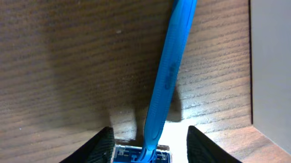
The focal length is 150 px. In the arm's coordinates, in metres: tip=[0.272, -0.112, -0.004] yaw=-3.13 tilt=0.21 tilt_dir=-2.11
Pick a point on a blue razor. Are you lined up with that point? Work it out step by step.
Blue razor: pixel (166, 81)
Where the gripper would land: (145, 134)
Error right in the picture ≈ 0.010 m
Error up in the picture ≈ 0.038 m
Picture right, in the arm's axes = (cos(yaw), sin(yaw)) = (cos(-3.13), sin(-3.13)) = (-1.000, -0.012)
Picture up, in the arm's axes = (-sin(yaw), cos(yaw)) = (0.012, -1.000)
Move = error right * picture right + error up * picture up = 0.010 * (-1.000, -0.012) + 0.038 * (0.012, -1.000) = (-0.010, -0.038) m
New position = tip + move = (0.272, -0.112) + (-0.010, -0.038) = (0.262, -0.150) m
Length of the move = sqrt((-0.010)^2 + (-0.038)^2) = 0.039 m
Lined up (within 0.02 m)? 0.039 >= 0.02, so no
